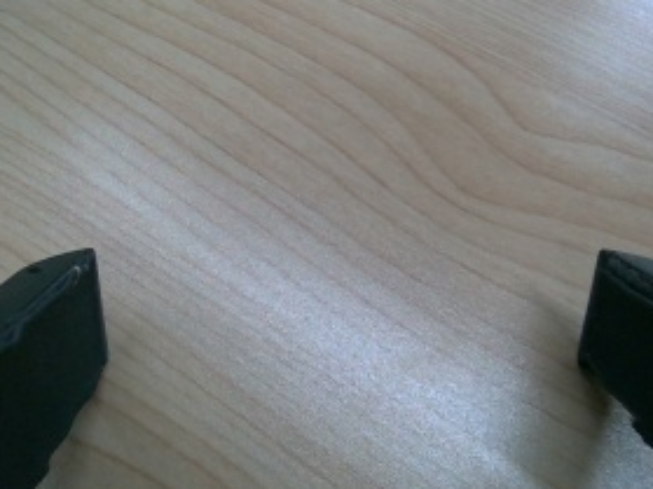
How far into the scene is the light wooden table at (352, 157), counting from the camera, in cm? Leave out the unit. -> 12.0
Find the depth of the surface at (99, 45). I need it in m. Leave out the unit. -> 0.133
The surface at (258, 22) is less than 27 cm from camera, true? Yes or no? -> Yes
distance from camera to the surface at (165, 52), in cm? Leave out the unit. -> 13.3
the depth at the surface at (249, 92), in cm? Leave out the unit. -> 12.8
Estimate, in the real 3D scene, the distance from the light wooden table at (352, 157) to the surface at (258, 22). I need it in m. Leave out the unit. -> 0.052
